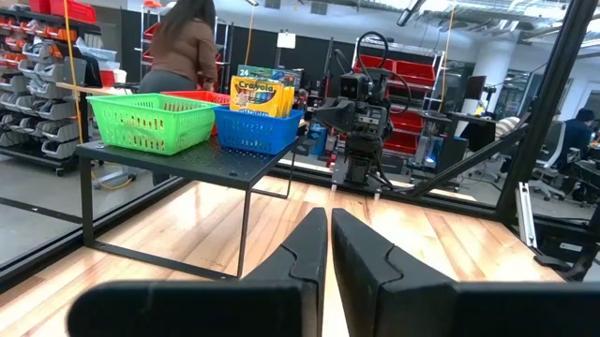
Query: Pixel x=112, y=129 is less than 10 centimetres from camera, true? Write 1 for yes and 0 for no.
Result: 0
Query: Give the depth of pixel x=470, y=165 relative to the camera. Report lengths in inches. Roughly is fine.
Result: 28 inches from the camera.
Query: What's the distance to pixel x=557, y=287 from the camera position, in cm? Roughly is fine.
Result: The depth is 3 centimetres.
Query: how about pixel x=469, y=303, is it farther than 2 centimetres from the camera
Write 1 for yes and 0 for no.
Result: 1
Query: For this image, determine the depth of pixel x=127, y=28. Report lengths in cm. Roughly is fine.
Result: Somewhere near 400 centimetres.
